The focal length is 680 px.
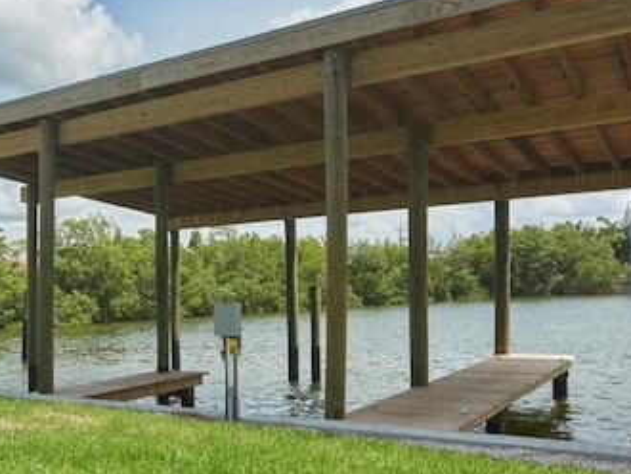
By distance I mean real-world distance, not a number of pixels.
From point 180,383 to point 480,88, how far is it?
5500mm

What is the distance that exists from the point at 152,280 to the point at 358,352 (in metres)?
21.5

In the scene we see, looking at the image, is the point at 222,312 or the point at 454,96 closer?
the point at 222,312

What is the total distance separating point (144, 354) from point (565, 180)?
11.1 meters

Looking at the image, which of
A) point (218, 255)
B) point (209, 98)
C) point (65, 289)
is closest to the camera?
point (209, 98)

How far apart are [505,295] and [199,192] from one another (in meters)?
5.58

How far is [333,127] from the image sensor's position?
613 cm

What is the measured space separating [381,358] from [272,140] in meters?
8.54

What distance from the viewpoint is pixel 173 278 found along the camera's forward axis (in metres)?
13.2

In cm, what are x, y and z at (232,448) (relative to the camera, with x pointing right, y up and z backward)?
(-56, -142, -447)

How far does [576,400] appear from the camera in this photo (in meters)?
11.2

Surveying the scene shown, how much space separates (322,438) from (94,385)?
4.75m

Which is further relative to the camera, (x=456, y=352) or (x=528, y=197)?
(x=456, y=352)

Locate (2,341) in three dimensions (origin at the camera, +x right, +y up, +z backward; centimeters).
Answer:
(-1216, -403, -2500)

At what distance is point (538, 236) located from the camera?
51979mm

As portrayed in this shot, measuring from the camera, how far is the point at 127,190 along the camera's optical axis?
10.3 metres

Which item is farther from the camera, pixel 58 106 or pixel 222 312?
pixel 58 106

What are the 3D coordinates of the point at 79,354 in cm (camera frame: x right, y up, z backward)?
(-664, -330, -1834)

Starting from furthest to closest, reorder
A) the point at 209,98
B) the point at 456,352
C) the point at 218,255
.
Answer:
the point at 218,255 > the point at 456,352 > the point at 209,98

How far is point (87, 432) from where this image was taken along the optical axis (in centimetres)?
489

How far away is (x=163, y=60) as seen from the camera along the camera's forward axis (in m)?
6.77

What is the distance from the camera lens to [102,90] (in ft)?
23.3

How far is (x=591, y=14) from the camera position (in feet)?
18.1
